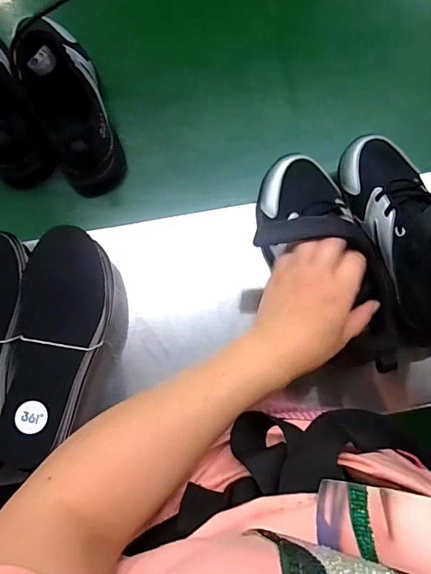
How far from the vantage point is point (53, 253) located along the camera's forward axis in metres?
0.389

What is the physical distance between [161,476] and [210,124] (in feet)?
1.268

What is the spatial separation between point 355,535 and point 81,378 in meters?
0.257

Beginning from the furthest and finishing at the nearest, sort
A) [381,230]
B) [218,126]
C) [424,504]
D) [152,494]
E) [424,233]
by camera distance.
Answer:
[218,126] → [381,230] → [424,233] → [152,494] → [424,504]

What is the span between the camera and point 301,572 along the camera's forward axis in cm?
17.0

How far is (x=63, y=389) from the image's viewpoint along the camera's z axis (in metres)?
0.376

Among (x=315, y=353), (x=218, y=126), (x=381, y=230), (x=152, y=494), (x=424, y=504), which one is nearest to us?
(x=424, y=504)

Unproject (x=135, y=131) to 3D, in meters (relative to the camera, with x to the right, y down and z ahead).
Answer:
(-0.095, -0.185, 0.495)

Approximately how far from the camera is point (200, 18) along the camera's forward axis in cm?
51.8

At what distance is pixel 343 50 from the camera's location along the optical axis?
0.522 metres

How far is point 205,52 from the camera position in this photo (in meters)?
0.512

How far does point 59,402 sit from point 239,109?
0.374 metres

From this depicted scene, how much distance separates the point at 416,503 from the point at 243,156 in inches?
14.60

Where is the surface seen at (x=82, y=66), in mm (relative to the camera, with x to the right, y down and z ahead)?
(-146, -241, 453)

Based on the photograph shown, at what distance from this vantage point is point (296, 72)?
0.511 metres

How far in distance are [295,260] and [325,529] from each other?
0.611ft

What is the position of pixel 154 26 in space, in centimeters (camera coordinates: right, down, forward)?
(-7.6, -32.4, 51.5)

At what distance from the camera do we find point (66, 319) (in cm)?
38.6

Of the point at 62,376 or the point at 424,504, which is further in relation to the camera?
the point at 62,376

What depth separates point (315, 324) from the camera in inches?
12.66

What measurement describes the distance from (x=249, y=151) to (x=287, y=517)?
37.4 centimetres

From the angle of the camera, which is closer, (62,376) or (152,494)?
(152,494)

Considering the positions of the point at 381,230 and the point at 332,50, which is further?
the point at 332,50
